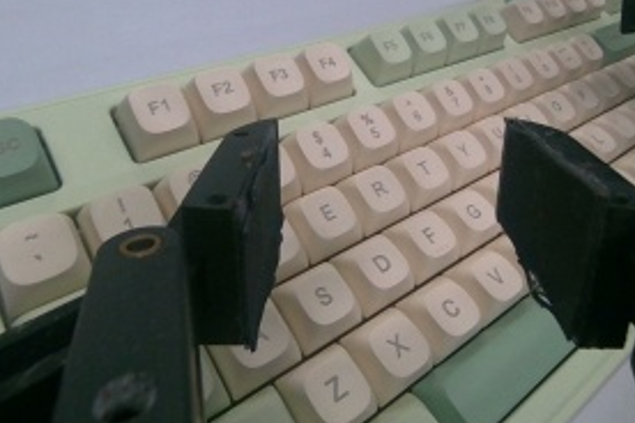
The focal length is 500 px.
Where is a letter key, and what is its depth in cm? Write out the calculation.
Location: (376, 260)
Edge pixels: (359, 244), (393, 301)
Apparent span = sqrt((393 - 359)^2 + (301 - 244)^2) = 66 px
Actual span: about 1.7 cm
Distance = focal length * actual span / apparent span = 500 * 1.7 / 66 = 12.9 cm
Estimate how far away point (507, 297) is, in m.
0.136
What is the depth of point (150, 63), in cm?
19.6
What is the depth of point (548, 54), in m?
0.216
